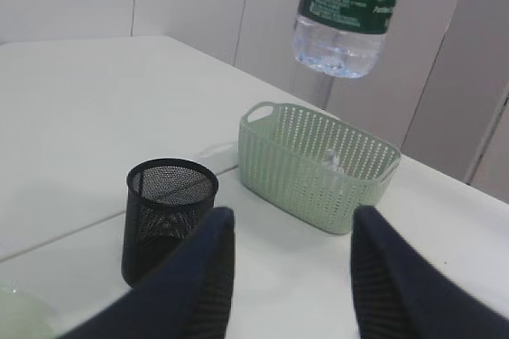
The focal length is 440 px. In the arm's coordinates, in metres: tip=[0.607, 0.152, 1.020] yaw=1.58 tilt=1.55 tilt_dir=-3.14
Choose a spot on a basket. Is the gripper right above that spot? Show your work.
Basket: pixel (317, 164)
Spot straight below the gripper: below the picture
Offset right in the picture ≈ 0.070 m
Offset up in the picture ≈ 0.366 m
Picture right, in the arm's axes = (cos(yaw), sin(yaw)) = (cos(1.58), sin(1.58)) = (-0.009, 1.000)
Picture up, in the arm's axes = (-sin(yaw), cos(yaw)) = (-1.000, -0.009)
Move = offset right × picture right + offset up × picture up = 0.070 × (-0.009, 1.000) + 0.366 × (-1.000, -0.009) = (-0.367, 0.067) m
Target = tip + move = (0.607, 0.152) + (-0.367, 0.067) = (0.240, 0.219) m
Distance to move = √((-0.367)² + 0.067²) = 0.373 m
Lined up (within 0.02 m)? 0.373 ≥ 0.02, so no
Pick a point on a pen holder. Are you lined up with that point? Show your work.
Pen holder: pixel (169, 218)
Spot straight below the gripper: below the picture
Offset right in the picture ≈ -0.068 m
Offset up in the picture ≈ 0.223 m
Picture right, in the arm's axes = (cos(yaw), sin(yaw)) = (cos(1.58), sin(1.58)) = (-0.009, 1.000)
Picture up, in the arm's axes = (-sin(yaw), cos(yaw)) = (-1.000, -0.009)
Move = offset right × picture right + offset up × picture up = -0.068 × (-0.009, 1.000) + 0.223 × (-1.000, -0.009) = (-0.222, -0.070) m
Target = tip + move = (0.607, 0.152) + (-0.222, -0.070) = (0.385, 0.082) m
Distance to move = √((-0.222)² + (-0.070)²) = 0.233 m
Lined up (within 0.02 m)? 0.233 ≥ 0.02, so no
